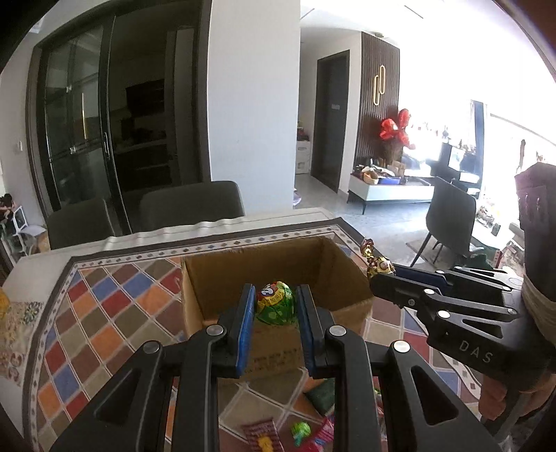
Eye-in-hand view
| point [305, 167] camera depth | 3.589m |
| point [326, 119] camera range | 3.066m |
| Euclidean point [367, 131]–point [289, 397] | 2.710m |
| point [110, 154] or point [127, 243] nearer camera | Point [127, 243] |
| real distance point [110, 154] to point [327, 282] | 1.558m |
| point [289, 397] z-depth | 0.250m |
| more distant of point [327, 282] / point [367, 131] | Point [367, 131] |
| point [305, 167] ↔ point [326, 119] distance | 0.920m |
